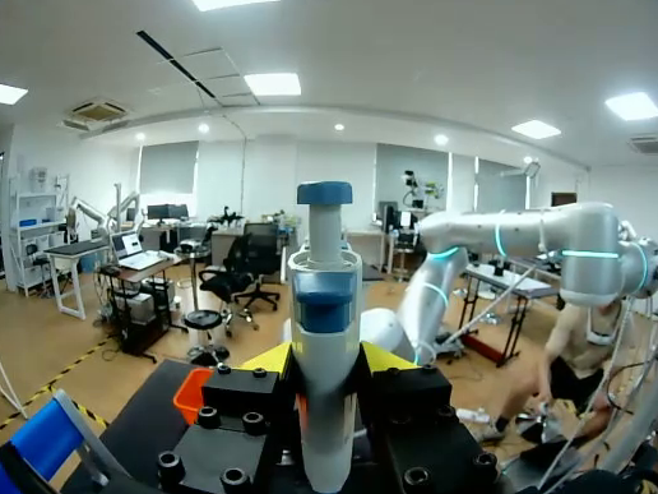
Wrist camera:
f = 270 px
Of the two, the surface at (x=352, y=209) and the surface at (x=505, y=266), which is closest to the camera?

the surface at (x=505, y=266)

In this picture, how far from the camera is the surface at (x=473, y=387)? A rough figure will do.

5 ft

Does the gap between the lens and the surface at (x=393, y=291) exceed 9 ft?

yes

